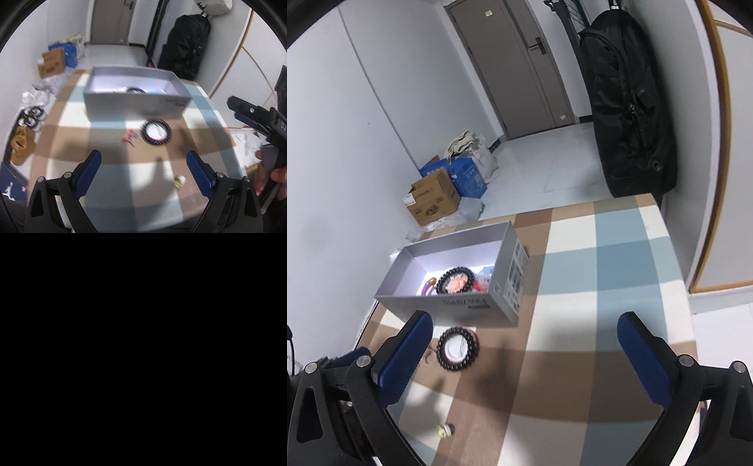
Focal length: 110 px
How far is the checked tablecloth seen at (114, 172) from me, looking through this camera (millimetres)? Roughly is fine.
136

Let me check the distance from the open grey box seen at (136, 103) to the spot at (143, 106). Measure in millimetres. Roughly is fine.
15

Is it more than 60 millimeters from the camera to the spot at (147, 180)?
Yes

Judging by depth only, is the spot at (110, 146) nearer to the viewer than the spot at (151, 128)?
Yes

